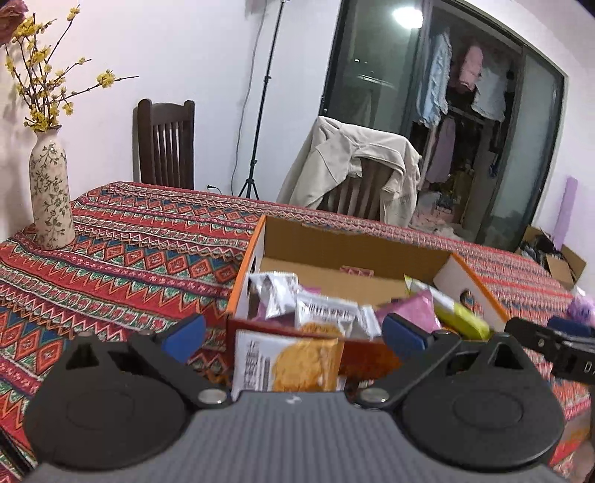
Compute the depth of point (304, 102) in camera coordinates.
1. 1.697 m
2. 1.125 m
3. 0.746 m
1. 1.697 m
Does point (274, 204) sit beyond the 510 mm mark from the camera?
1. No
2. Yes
2. Yes
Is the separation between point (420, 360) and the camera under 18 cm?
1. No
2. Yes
2. Yes
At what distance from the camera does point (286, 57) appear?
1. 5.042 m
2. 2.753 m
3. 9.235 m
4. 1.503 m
4. 1.503 m
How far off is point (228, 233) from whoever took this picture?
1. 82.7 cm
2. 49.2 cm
2. 49.2 cm
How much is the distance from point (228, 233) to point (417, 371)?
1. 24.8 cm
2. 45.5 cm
2. 45.5 cm
